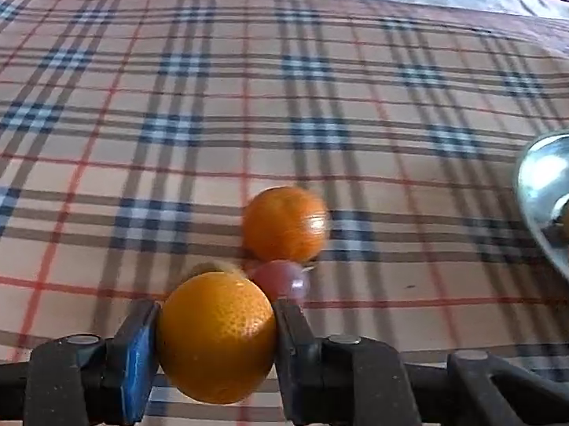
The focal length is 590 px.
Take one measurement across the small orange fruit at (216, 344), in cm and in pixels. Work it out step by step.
Actual span ≈ 3.2 cm
Edges: (216, 271), (216, 403)
Span in the image = 403 - 271 = 132 px
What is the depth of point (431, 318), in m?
0.267
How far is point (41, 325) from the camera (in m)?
0.251
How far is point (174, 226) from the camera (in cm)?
31.3
